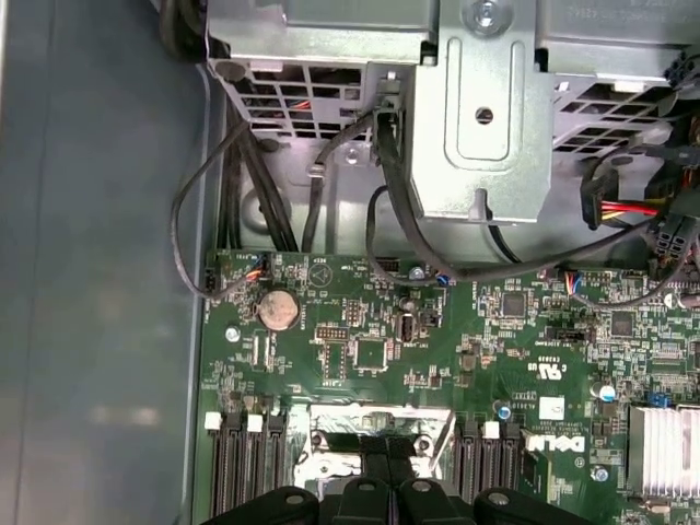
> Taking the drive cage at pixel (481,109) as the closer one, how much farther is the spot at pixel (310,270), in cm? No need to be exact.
8
